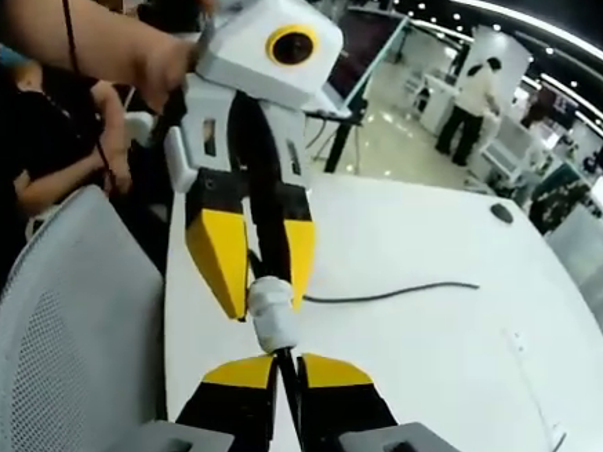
### Checking: how far is the spot at (x=295, y=65) from my camera right now?
roughly 5.5 in

### Checking: how far is the spot at (x=356, y=43) from my camera right now?
roughly 21.9 in

### Checking: how far is the spot at (x=476, y=26) from my camera right now?
roughly 158.4 in

### Checking: how far is the spot at (x=232, y=239) from my camera right now?
roughly 5.2 in

### Checking: how far is the spot at (x=202, y=258) from my camera right now?
roughly 5.2 in

### Checking: how far is the spot at (x=399, y=324) from my camera right now?
roughly 16.0 in

### Depth to the spot at (x=247, y=412), please.
roughly 2.6 in

